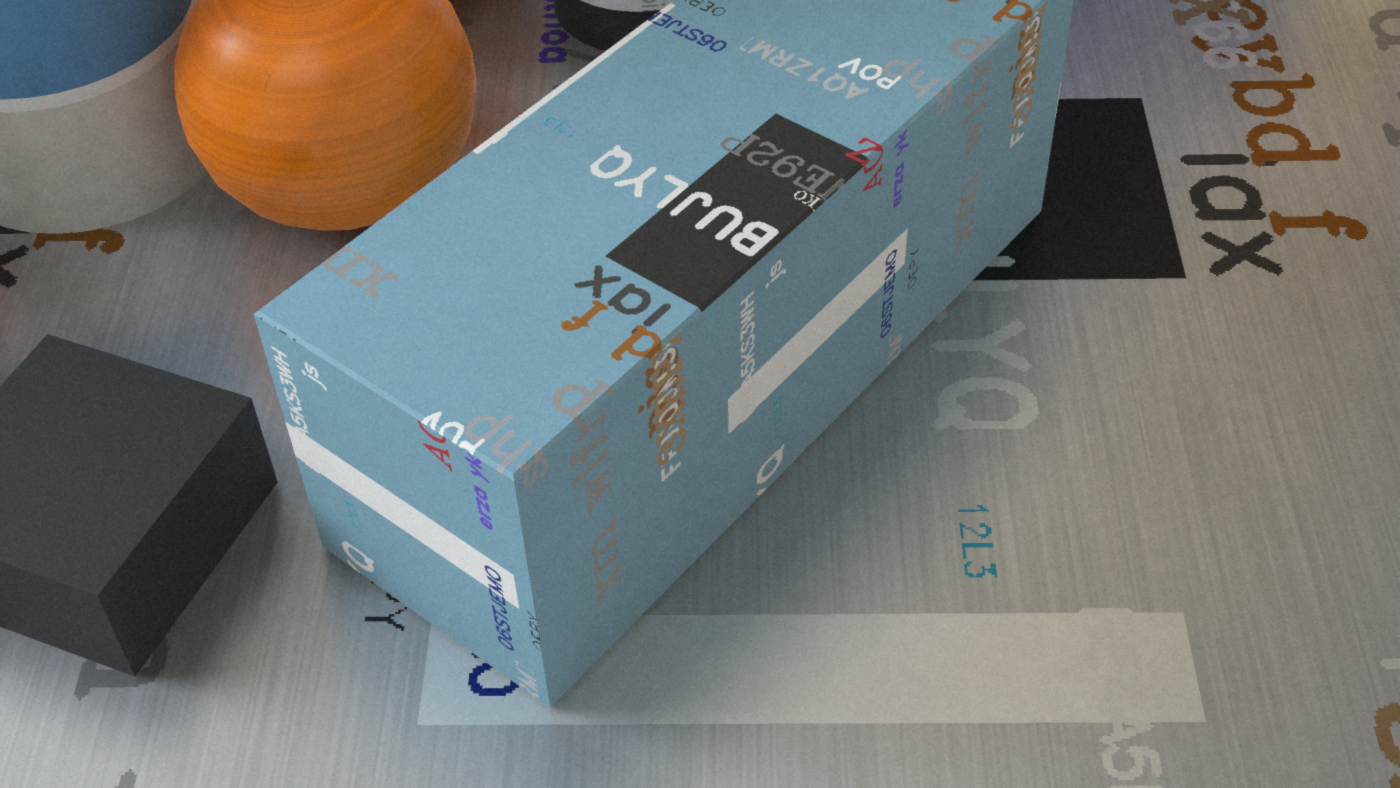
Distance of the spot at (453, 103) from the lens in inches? The spot at (453, 103) sits about 17.1 inches away.
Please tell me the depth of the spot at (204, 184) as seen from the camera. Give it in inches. Its depth is about 18.7 inches.
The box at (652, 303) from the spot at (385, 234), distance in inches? About 2.2 inches.
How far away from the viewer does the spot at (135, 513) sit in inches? It's 14.3 inches away.
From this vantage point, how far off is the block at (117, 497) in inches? 14.4 inches.
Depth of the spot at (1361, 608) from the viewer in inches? Depth: 14.7 inches.
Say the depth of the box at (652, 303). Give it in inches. The depth is 13.2 inches.
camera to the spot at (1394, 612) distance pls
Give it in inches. I'd estimate 14.7 inches.
